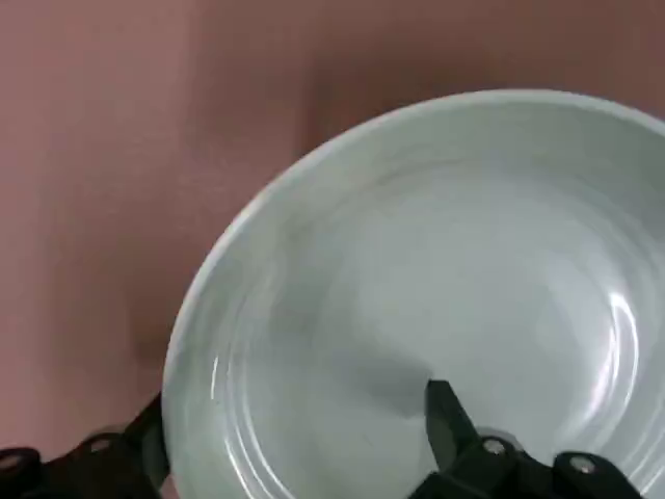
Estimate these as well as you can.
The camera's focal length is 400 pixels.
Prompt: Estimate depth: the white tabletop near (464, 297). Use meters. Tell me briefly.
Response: This photo doesn't show any white tabletop.

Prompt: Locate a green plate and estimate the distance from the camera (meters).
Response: (415, 261), 0.141 metres

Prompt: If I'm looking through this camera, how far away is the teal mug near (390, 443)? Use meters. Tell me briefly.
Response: The camera can't see the teal mug from here.

